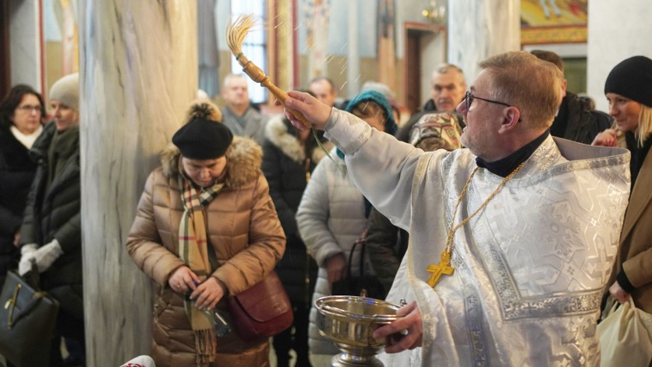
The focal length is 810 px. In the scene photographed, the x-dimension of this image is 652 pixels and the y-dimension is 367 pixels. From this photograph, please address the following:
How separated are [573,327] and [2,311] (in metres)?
3.12

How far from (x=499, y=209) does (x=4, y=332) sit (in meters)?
2.91

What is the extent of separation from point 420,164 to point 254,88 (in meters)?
7.10

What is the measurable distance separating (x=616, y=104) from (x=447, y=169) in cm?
136

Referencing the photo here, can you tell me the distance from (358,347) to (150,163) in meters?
2.00

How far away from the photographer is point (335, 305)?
225 centimetres

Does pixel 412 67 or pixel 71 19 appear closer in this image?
pixel 71 19

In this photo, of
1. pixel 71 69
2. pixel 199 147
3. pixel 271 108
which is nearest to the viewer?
pixel 199 147

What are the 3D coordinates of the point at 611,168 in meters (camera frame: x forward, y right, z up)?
(2.25, 0.80, 0.04)

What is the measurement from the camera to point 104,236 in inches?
149

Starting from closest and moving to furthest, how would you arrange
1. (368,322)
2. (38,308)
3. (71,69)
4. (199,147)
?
(368,322) → (199,147) → (38,308) → (71,69)

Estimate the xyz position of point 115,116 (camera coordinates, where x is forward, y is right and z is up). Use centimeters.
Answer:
(370, -97, 31)

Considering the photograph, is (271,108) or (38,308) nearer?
(38,308)

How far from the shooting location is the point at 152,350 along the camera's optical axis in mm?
3661

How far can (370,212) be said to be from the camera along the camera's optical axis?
3947 millimetres

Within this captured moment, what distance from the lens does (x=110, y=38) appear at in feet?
12.0

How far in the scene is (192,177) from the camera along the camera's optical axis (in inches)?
138

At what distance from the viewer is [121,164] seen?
3738 millimetres

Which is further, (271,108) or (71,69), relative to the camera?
(271,108)

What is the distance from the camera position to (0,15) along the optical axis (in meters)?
8.69

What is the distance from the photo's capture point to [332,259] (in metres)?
3.94

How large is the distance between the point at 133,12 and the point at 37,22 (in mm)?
5977

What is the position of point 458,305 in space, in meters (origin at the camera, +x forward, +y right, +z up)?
(2.18, 0.36, -0.33)
